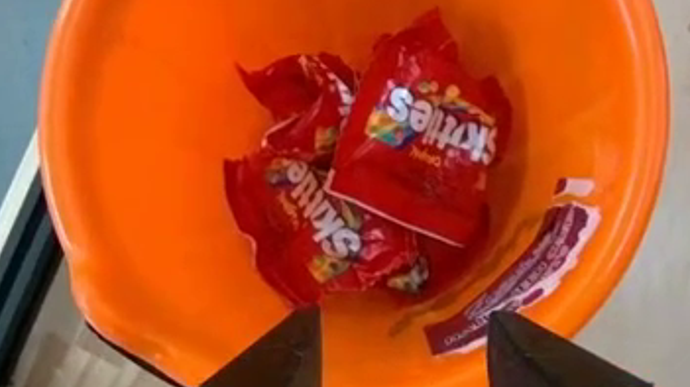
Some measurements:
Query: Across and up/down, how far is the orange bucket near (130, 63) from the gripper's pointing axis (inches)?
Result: 3.1 in to the left; 1.4 in up.
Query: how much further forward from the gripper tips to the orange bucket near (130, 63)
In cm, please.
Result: Around 10.6 cm.
